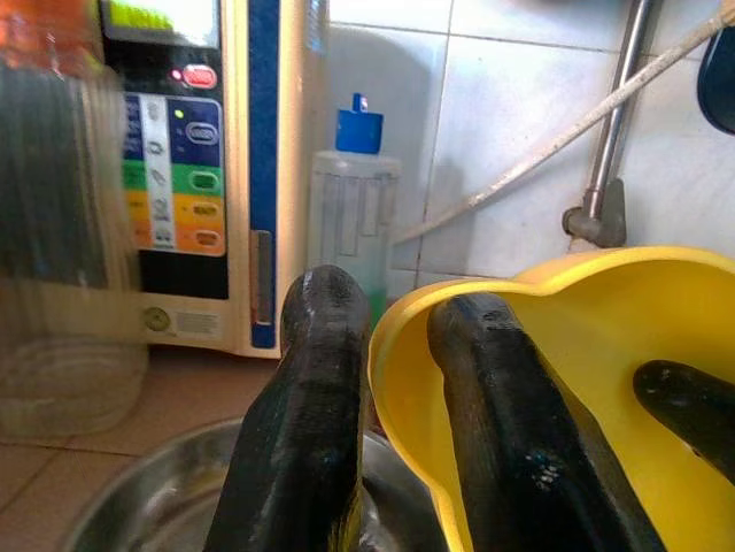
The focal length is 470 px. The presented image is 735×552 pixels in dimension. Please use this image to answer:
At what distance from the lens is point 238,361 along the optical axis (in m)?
0.37

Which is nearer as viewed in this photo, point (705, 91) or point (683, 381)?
point (683, 381)

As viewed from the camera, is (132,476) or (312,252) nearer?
(132,476)

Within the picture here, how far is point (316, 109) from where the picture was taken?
1.041ft

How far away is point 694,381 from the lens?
0.14 meters

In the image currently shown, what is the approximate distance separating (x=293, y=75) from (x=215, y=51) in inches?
1.90

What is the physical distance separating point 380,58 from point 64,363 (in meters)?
0.38

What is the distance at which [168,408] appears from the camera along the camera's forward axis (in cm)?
31.4

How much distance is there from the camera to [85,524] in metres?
0.19

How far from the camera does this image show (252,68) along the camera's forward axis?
0.28m

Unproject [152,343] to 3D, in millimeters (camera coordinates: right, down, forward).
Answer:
(-166, 53, 345)

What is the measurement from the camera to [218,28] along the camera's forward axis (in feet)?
0.90

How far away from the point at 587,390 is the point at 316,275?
106mm

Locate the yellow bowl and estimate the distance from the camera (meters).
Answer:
(597,345), 0.152 meters

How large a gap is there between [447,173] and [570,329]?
362mm

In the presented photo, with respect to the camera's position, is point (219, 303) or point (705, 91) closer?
point (219, 303)

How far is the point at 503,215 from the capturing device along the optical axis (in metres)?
0.50

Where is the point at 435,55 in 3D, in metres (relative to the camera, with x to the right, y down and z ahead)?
(0.061, -0.214, 0.456)
